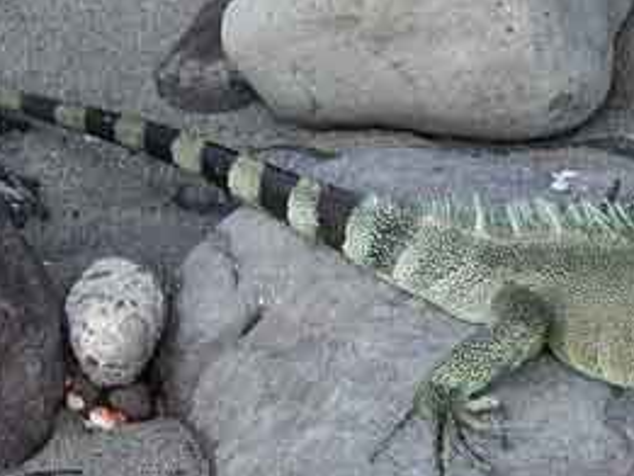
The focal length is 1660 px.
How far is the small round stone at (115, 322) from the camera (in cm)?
427.0
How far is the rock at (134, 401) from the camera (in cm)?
432.8
